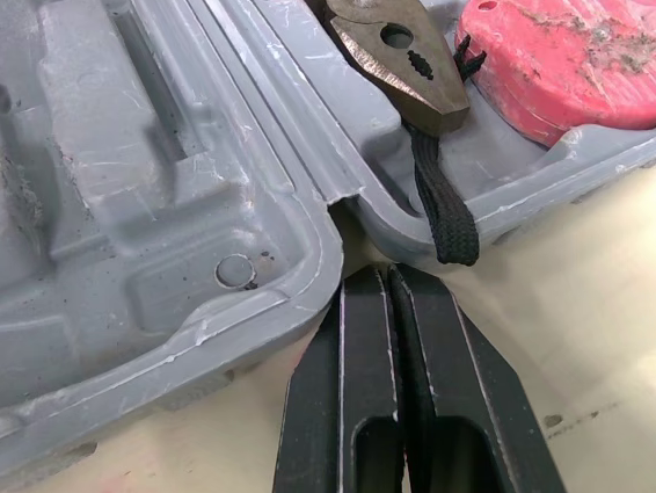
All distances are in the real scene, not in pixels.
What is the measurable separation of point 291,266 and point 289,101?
0.04 metres

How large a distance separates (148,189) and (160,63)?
42 millimetres

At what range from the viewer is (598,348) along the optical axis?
108mm

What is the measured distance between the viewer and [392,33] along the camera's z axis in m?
0.12

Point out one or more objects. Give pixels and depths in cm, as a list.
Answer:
- black strap [438,201]: 8.6 cm

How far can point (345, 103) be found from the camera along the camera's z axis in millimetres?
102

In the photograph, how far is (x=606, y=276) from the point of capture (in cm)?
11.6

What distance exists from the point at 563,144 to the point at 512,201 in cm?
2.3

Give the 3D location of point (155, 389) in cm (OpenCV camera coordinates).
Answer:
(-2.6, 2.1, 6.8)

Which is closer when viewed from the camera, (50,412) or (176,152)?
(50,412)

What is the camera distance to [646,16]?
107mm

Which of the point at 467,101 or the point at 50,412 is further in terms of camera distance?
the point at 467,101

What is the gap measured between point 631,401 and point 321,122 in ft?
0.32

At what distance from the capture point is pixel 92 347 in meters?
0.09

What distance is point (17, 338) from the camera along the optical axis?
0.291 feet

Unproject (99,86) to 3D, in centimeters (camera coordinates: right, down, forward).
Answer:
(-5.0, -3.5, 10.1)

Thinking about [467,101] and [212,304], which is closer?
[212,304]

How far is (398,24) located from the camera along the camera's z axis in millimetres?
113
